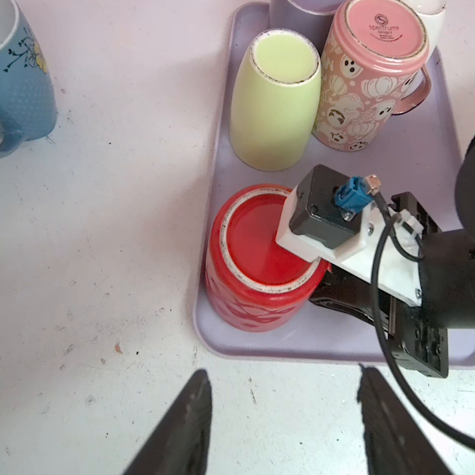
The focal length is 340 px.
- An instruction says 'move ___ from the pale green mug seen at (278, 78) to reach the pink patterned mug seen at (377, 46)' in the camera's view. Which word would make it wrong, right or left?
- Left.
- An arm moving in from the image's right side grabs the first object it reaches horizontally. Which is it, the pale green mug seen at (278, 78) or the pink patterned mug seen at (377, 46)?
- The pink patterned mug.
